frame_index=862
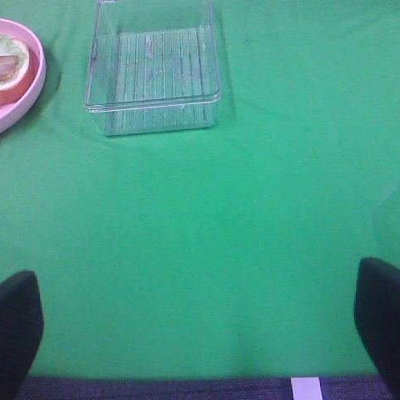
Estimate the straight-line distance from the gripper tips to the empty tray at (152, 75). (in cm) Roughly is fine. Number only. 40
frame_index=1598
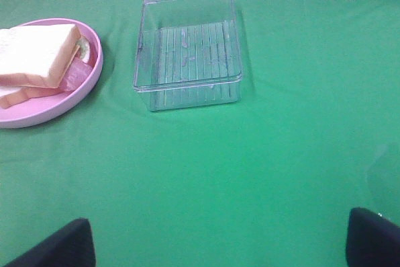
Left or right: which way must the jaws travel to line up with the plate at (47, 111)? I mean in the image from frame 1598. left
